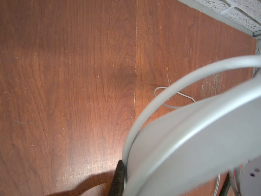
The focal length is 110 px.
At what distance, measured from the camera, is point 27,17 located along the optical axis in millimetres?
163

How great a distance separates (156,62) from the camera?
10.79 inches

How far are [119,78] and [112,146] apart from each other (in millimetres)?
140

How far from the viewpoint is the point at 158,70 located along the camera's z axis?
0.913 feet

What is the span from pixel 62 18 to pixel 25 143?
0.199 meters

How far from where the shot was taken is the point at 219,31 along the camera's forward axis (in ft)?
1.235

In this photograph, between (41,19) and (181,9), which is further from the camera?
(181,9)

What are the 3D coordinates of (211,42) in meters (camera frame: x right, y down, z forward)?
(0.254, -0.165, 0.363)

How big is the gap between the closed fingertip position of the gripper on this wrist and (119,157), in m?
0.171

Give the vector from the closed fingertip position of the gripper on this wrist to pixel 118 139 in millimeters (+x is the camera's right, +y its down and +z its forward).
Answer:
(-24, 34, 150)

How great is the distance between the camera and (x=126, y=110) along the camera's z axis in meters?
0.247

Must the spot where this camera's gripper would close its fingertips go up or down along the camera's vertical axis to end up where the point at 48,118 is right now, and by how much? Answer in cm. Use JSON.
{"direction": "up", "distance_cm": 2.0}

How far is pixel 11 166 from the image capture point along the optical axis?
0.541 feet

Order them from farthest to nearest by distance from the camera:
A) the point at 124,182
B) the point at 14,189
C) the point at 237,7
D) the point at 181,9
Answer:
the point at 237,7 → the point at 181,9 → the point at 14,189 → the point at 124,182

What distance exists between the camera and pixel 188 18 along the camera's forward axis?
312mm

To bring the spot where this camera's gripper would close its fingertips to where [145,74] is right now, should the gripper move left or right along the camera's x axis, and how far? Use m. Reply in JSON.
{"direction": "right", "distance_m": 0.039}

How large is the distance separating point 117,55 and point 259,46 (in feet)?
2.295

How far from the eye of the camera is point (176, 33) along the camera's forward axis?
0.296 m

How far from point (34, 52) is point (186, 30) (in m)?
0.349

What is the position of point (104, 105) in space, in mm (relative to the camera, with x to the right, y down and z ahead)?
(-53, 15, 224)

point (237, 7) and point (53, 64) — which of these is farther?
point (237, 7)

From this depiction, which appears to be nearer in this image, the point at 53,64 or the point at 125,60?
the point at 53,64

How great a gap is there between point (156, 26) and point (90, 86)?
7.94 inches

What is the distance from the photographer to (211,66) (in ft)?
0.229

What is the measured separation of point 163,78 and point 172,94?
0.224m

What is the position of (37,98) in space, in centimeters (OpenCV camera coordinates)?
(-15.0, 0.2, 17.5)

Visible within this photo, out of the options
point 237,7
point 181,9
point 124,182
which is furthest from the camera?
point 237,7
